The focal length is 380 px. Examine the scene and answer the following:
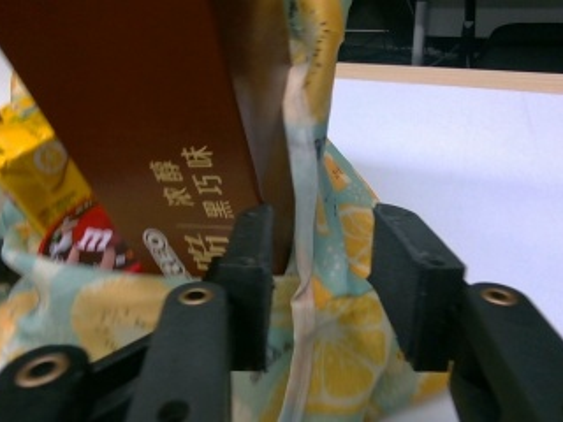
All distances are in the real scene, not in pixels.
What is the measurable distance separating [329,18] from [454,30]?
1.63 metres

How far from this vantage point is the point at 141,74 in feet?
0.31

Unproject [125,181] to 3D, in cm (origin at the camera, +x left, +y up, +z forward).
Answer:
(5.0, 0.9, 12.3)

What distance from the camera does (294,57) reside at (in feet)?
0.42

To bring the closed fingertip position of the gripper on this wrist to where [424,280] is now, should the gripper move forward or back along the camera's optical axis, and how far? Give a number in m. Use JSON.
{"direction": "back", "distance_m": 0.041}

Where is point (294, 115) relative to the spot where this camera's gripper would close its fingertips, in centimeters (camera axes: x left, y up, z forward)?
(0.7, 3.9, 1.0)

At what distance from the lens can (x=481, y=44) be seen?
96.6 centimetres

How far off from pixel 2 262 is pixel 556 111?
43.2 centimetres

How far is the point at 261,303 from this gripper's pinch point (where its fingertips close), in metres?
0.04

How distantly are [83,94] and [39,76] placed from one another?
0.038 ft

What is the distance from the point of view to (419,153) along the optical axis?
0.30 m

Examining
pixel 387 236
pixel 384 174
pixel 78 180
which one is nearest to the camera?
pixel 387 236

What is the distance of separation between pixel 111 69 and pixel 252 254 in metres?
0.06

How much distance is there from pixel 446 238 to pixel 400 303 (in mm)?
177

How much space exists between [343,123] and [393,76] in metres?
0.13

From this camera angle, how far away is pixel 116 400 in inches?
2.43

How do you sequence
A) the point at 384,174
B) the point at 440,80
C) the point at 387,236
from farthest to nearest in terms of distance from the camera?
the point at 440,80 → the point at 384,174 → the point at 387,236

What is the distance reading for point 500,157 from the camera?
0.29 m

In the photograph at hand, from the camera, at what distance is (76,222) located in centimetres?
17.6

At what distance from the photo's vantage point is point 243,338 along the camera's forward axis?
0.07 metres

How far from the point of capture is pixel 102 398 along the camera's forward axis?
6.2cm

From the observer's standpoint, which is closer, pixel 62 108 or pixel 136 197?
pixel 62 108

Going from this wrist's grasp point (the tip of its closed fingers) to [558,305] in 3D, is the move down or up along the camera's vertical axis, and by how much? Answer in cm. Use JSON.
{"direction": "down", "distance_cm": 4.1}

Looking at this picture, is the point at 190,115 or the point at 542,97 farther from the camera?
the point at 542,97

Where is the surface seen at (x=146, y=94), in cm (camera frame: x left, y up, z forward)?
(3.4, 3.0, 9.7)

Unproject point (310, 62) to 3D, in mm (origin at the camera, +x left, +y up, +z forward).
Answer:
(-9, 48, 123)

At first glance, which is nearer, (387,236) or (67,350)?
(67,350)
